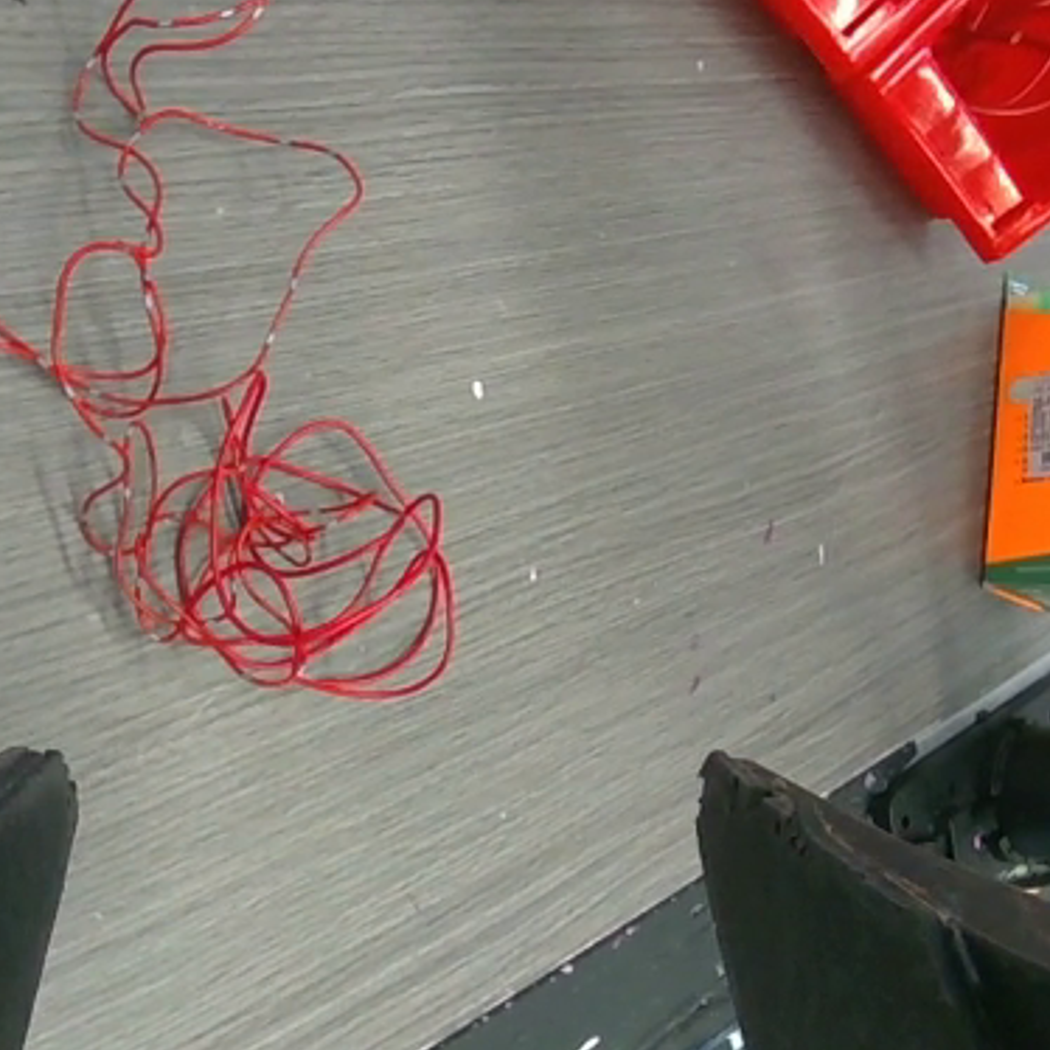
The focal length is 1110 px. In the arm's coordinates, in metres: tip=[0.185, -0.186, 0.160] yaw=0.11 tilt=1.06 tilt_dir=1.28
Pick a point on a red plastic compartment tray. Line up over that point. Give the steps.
Red plastic compartment tray: at (888, 23)
Spot straight below the gripper: (43, 740)
Gap right in the picture ≈ 0.285 m
Gap up in the picture ≈ 0.258 m
Picture right, in the arm's axes = (cos(yaw), sin(yaw)) = (cos(0.11), sin(0.11)) = (0.994, 0.110)
Picture up, in the arm's axes = (-sin(yaw), cos(yaw)) = (-0.110, 0.994)
Move = gap right * picture right + gap up * picture up = 0.285 * (0.994, 0.110) + 0.258 * (-0.110, 0.994) = (0.255, 0.288) m
Target = tip + move = (0.185, -0.186) + (0.255, 0.288) = (0.440, 0.102) m
Distance to move = sqrt(0.255^2 + 0.288^2) = 0.385 m
Lined up to begin with (within 0.02 m)? 0.385 >= 0.02, so no
